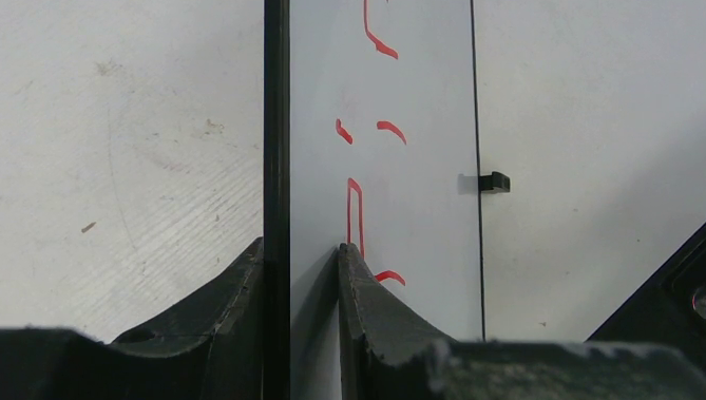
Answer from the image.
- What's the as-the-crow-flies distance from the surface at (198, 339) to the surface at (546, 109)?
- 43 cm.
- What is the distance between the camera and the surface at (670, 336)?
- 44 cm.
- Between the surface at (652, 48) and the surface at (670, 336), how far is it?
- 27 cm.
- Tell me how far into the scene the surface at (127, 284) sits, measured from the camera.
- 35 cm.
